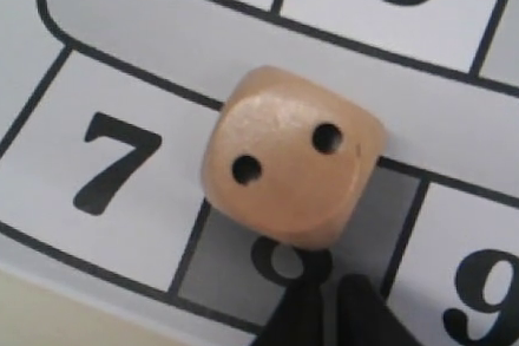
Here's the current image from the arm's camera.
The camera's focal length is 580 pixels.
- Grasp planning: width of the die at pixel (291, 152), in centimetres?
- around 3.0 centimetres
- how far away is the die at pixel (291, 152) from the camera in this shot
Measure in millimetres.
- around 106 millimetres
